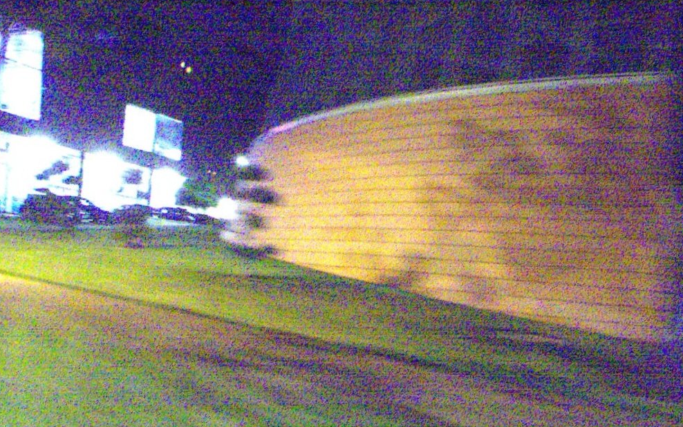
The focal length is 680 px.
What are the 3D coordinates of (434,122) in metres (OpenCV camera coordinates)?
(2.14, -1.98, 15.62)

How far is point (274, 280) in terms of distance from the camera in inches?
552

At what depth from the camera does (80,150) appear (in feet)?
143

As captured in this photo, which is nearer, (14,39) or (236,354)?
(236,354)

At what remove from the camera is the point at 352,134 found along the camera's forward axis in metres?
17.6

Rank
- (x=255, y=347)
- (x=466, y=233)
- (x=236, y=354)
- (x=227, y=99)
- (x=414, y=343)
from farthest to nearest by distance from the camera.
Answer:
(x=227, y=99)
(x=466, y=233)
(x=414, y=343)
(x=255, y=347)
(x=236, y=354)

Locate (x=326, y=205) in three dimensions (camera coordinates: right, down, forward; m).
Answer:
(-0.35, -0.17, 17.38)

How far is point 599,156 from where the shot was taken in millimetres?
13038

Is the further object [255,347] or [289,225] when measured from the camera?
[289,225]

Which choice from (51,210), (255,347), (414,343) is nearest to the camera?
(255,347)

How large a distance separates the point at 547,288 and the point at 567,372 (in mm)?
4236

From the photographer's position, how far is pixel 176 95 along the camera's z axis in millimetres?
51212

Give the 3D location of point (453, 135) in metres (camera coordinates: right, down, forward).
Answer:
(2.51, -1.64, 15.11)

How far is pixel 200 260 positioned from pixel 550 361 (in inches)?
395

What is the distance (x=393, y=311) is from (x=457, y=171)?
4217 millimetres

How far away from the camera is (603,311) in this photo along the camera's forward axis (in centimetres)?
1194

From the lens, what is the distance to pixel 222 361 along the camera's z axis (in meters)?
7.45

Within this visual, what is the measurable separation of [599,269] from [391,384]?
21.9 ft

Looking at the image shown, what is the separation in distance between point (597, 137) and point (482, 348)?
19.2ft

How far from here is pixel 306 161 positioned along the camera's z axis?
19.1 meters

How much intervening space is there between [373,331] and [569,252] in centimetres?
457

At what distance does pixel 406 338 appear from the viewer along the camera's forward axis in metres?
9.94

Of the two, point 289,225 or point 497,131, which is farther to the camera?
point 289,225
